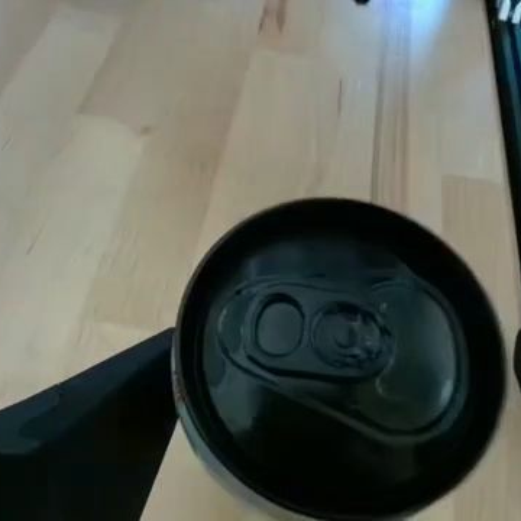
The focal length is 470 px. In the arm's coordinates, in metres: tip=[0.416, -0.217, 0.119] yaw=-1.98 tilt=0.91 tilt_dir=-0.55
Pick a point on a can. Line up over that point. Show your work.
Can: at (337, 378)
Going straight down, the gripper lands at: (350, 347)
Offset right in the image ~ -0.010 m
Offset up in the image ~ -0.017 m
Image right, in the arm's axes = (cos(yaw), sin(yaw)) = (cos(-1.98), sin(-1.98)) = (-0.398, -0.917)
Image up, in the arm's axes = (-sin(yaw), cos(yaw)) = (0.917, -0.398)
Move = offset right * image right + offset up * image up = -0.010 * (-0.398, -0.917) + (-0.017) * (0.917, -0.398) = (-0.012, 0.016) m
Target = tip + move = (0.416, -0.217) + (-0.012, 0.016) = (0.404, -0.201) m
Length of the move = sqrt((-0.012)**2 + 0.016**2) = 0.02000 m
Lined up to begin with (within 0.02 m)? 0.02000 >= 0.02, so no
